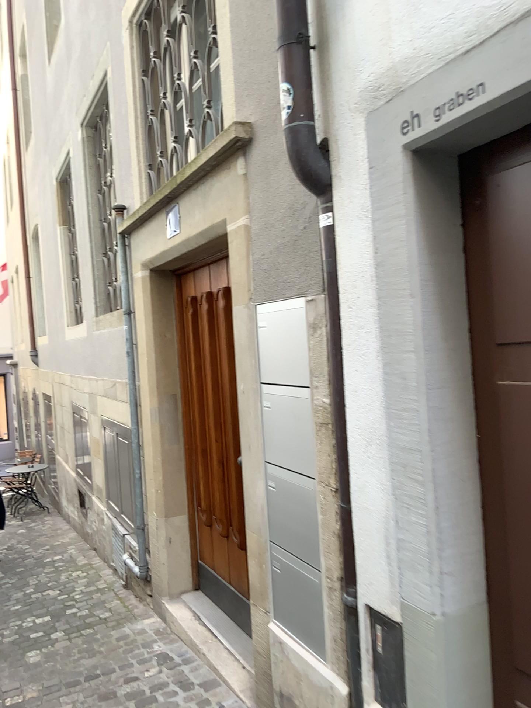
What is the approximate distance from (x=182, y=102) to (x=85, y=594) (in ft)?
11.7

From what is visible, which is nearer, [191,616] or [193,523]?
[191,616]

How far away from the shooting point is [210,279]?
3346 millimetres

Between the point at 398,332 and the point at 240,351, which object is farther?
the point at 240,351

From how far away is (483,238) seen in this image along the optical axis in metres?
1.50

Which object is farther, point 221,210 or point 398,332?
point 221,210

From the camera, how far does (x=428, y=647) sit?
1.54 metres

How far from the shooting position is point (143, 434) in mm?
3869

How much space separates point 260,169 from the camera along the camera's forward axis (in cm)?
227

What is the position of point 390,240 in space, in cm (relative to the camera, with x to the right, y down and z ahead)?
(33, -29, 156)

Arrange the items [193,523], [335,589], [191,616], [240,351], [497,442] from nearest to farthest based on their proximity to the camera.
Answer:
[497,442] < [335,589] < [240,351] < [191,616] < [193,523]

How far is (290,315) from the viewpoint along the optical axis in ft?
6.97

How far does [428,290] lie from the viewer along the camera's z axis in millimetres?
1516

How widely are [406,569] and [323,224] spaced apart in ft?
3.39

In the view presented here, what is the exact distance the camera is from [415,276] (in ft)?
4.96

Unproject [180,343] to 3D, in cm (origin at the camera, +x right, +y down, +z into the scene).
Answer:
(-55, -6, 376)

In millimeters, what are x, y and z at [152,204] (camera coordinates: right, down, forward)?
(-656, -844, 3396)

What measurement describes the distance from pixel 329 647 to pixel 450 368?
1083mm

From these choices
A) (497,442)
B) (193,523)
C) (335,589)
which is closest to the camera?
(497,442)

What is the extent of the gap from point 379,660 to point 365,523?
1.34ft

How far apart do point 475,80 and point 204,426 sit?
2.67 meters

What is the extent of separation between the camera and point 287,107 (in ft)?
5.82

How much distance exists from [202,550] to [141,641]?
63 centimetres
